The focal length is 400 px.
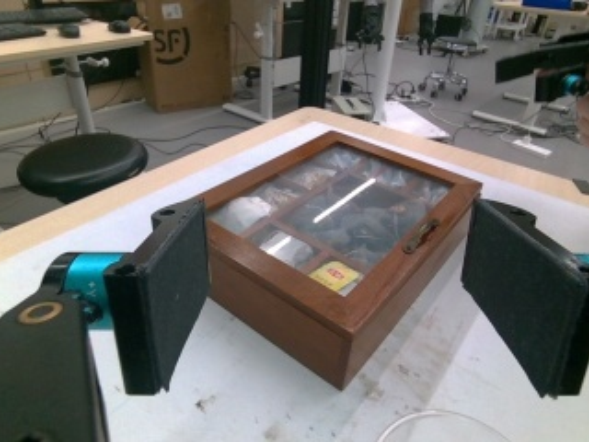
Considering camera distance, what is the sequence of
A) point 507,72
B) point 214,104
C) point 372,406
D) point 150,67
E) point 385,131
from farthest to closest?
1. point 214,104
2. point 150,67
3. point 385,131
4. point 507,72
5. point 372,406

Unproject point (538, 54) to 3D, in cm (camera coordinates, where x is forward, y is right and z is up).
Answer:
(38.6, 24.0, 16.4)

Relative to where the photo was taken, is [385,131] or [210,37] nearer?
[385,131]

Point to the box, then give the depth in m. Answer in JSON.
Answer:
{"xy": [317, 319], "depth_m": 0.257}

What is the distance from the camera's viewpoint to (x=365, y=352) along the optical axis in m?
0.282

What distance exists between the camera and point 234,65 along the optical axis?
9.559 ft

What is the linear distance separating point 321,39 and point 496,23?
390.3 cm

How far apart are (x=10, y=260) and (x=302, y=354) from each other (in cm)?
28.5

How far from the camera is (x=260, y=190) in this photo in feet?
1.292

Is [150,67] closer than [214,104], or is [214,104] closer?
[150,67]

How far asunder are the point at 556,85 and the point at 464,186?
0.119m

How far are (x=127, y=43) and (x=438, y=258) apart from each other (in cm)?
139.5

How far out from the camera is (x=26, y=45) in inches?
47.33

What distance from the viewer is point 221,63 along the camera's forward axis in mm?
2574

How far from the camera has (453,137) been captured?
2355mm

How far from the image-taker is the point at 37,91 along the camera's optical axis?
1619 mm

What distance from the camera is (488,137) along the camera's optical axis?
2411mm

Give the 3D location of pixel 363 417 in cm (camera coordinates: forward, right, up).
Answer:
(26.0, 4.5, -12.9)
